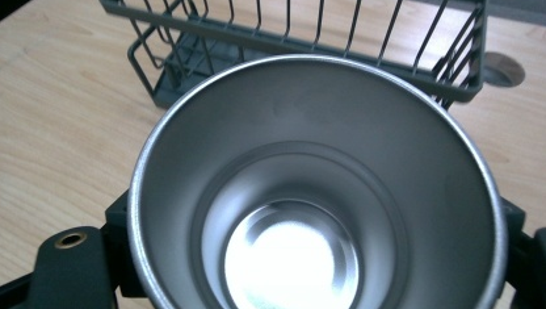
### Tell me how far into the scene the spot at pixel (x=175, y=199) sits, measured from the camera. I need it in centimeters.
about 7.0cm

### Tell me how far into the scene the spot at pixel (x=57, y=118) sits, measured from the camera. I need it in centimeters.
about 27.0cm

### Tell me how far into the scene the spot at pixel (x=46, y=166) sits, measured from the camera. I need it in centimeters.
about 24.5cm

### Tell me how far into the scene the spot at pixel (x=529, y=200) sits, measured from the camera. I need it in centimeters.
about 20.9cm

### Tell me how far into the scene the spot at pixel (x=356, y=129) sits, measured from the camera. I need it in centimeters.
about 8.1cm

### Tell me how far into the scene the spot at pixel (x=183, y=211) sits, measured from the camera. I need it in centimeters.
about 7.4cm

